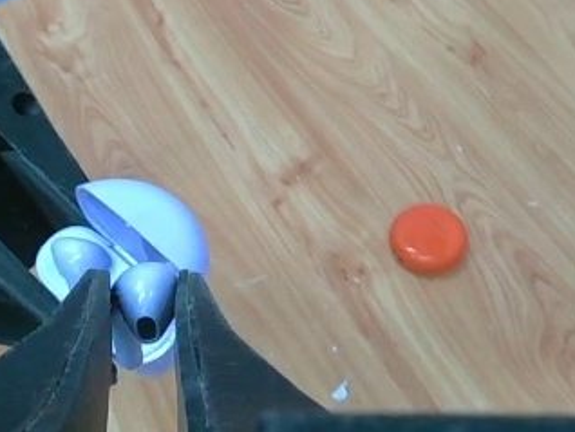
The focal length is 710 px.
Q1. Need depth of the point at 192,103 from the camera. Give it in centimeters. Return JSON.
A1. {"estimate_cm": 57.1}

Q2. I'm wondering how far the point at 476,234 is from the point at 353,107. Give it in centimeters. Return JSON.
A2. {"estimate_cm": 13.8}

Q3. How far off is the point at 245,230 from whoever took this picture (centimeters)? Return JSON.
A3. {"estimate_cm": 50.4}

